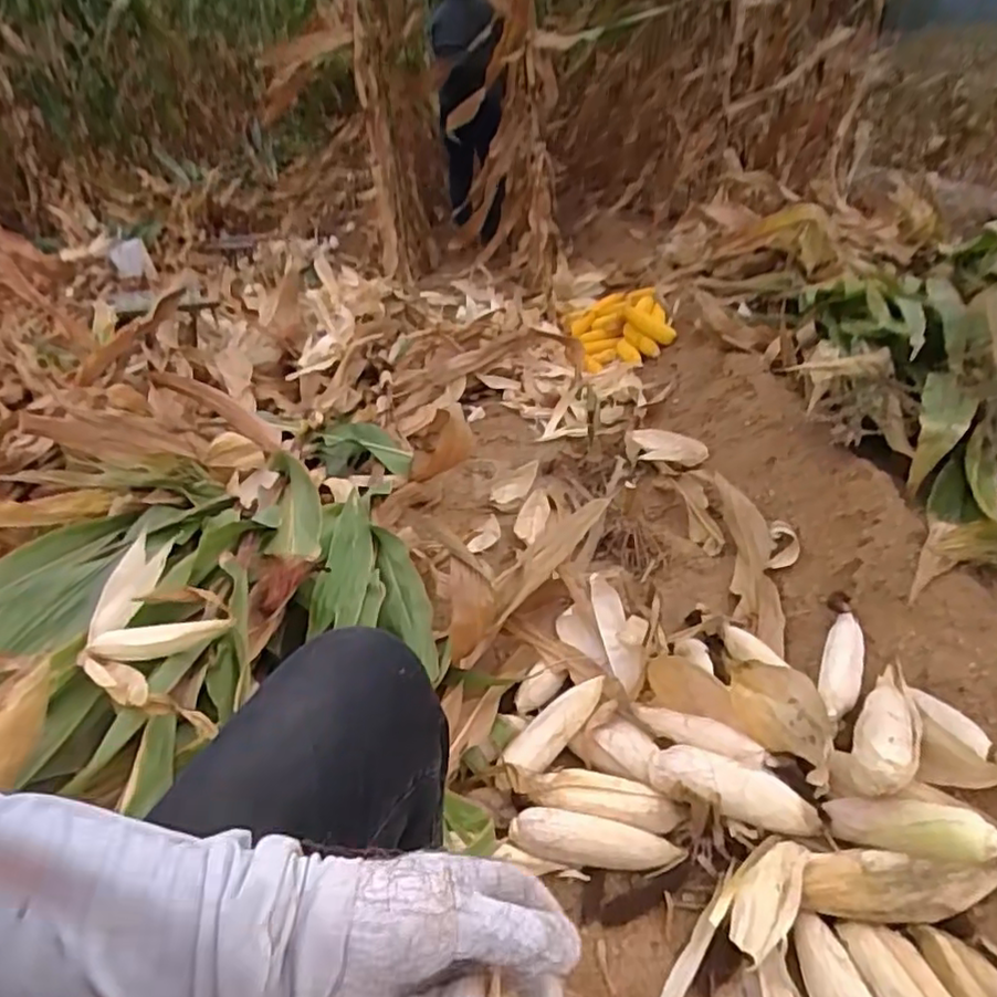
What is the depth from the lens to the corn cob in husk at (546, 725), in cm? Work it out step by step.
Edge pixels: (604, 678), (507, 778)
Real size across the line of sight ~ 19.5 cm
Size in the image = sqrt((604 - 507)**2 + (778 - 678)**2) = 139 px
Focal length ~ 720 px
Depth = focal length * real size / size in the image = 720 * 19.5 / 139 = 101.0 cm
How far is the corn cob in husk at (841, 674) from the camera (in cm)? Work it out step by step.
Edge pixels: (850, 611), (835, 723)
Real size across the line of sight ~ 16.4 cm
Size in the image = sqrt((850 - 835)**2 + (723 - 611)**2) = 113 px
Depth = focal length * real size / size in the image = 720 * 16.4 / 113 = 104.5 cm
